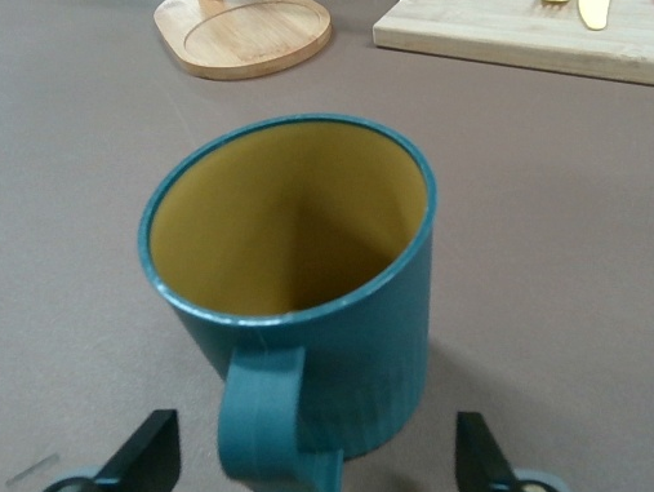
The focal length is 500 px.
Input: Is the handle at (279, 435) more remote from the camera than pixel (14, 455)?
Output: no
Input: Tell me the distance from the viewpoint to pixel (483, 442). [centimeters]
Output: 12.8 cm
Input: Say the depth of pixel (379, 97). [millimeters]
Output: 353 mm
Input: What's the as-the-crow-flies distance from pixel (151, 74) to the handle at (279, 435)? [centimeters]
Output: 39.9 cm
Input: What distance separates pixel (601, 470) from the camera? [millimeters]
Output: 166 mm
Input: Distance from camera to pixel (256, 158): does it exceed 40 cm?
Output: no
